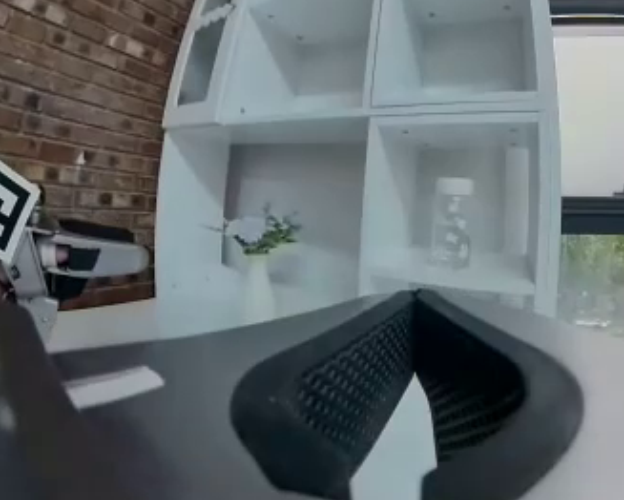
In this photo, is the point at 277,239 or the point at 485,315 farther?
the point at 277,239

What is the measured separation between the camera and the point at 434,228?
43.7 cm

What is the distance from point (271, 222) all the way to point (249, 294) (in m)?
0.199

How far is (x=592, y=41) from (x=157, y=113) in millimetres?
1651

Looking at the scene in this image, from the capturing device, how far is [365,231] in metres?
0.461

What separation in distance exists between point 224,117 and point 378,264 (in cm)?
50.2

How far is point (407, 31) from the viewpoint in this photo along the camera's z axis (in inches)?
18.05

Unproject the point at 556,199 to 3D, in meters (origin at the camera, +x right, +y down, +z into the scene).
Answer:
(0.307, -0.045, 0.280)

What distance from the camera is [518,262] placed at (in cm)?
43.0

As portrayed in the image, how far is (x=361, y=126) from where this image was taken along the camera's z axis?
51.0 centimetres

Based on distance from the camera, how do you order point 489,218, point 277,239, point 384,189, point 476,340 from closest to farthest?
1. point 476,340
2. point 384,189
3. point 489,218
4. point 277,239

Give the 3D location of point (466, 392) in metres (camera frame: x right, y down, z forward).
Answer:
(0.044, 0.048, 0.084)

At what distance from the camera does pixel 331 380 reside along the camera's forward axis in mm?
83

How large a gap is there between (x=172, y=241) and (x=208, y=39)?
0.599 metres

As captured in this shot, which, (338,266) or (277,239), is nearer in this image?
(277,239)

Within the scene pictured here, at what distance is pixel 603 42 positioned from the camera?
1.647 feet

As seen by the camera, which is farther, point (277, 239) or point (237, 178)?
point (237, 178)

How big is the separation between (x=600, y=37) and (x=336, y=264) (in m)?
1.318

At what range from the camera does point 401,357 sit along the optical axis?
0.110 m

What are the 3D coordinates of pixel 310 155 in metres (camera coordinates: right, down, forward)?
(-0.015, -0.282, 0.874)

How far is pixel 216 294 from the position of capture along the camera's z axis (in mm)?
1027

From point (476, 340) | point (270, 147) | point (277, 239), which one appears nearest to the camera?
point (476, 340)

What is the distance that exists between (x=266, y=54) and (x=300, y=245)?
57.3 centimetres
